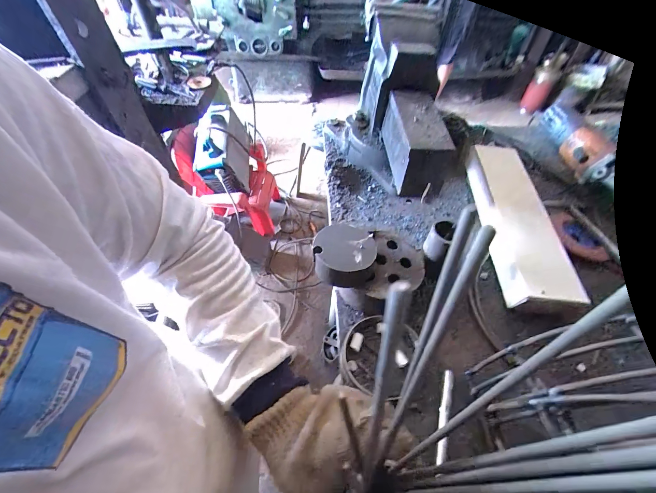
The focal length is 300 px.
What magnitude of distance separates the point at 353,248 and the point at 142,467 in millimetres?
254

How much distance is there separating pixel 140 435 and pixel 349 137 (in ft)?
1.72

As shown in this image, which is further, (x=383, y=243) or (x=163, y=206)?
(x=383, y=243)

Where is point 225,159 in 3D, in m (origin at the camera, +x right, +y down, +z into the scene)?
(-0.445, -0.376, 1.279)

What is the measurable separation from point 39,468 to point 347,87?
2.83m

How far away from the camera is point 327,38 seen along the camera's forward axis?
2.13 metres

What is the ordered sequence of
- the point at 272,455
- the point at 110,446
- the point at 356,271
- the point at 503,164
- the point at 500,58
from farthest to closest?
the point at 500,58 > the point at 503,164 > the point at 356,271 > the point at 272,455 > the point at 110,446

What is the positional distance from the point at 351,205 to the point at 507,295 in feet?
0.85

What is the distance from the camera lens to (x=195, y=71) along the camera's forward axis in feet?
3.24

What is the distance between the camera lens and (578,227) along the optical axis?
0.45 meters

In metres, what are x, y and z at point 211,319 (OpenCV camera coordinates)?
(-0.108, 0.068, 0.272)

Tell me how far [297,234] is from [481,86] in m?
1.93

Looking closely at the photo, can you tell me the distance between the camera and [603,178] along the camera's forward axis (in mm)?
480

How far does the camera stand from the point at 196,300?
0.884ft

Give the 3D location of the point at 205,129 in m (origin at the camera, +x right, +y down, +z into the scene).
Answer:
(-0.525, -0.500, 1.265)

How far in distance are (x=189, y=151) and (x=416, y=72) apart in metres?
1.21

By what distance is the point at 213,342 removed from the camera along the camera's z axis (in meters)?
0.26

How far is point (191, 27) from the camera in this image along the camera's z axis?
108.4cm

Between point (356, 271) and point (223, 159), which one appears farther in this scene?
point (223, 159)

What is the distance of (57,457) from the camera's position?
15.4cm

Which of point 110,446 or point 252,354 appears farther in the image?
point 252,354

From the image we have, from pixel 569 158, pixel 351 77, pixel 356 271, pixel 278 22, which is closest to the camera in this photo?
pixel 356 271

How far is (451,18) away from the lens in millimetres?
1587
